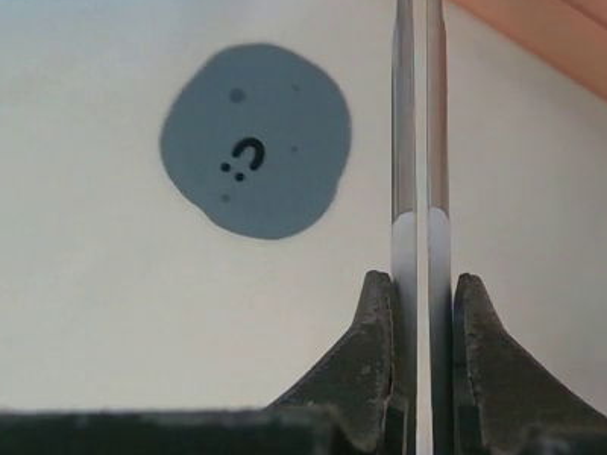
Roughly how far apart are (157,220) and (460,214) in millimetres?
134

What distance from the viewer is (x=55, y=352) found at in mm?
300

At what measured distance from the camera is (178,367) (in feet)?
0.97

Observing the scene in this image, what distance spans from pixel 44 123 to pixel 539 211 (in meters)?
0.23

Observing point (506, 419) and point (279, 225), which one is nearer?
point (506, 419)

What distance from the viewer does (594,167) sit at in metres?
0.29

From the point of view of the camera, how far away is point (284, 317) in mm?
295

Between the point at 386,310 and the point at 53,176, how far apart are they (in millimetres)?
232

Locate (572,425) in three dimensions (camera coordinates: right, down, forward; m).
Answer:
(0.029, 0.022, 0.067)

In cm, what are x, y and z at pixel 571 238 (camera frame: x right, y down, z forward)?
(12.5, 0.6, 28.9)

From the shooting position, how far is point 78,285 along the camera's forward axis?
0.30 metres

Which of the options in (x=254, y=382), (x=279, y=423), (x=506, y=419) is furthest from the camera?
(x=254, y=382)

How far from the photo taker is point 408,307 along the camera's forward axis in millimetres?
118

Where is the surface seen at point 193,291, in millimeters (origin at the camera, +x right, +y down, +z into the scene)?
(-45, 28, 299)

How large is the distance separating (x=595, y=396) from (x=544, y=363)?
2.8 centimetres

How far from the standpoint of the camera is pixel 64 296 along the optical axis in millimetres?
303

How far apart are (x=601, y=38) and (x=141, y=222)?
217 mm

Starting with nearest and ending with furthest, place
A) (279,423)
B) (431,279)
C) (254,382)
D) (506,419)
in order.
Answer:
(279,423) → (506,419) → (431,279) → (254,382)

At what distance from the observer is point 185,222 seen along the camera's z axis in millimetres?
304

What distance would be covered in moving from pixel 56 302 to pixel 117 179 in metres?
0.06

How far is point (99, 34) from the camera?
0.32 m

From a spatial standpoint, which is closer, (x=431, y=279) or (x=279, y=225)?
(x=431, y=279)

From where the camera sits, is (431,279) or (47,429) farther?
(431,279)
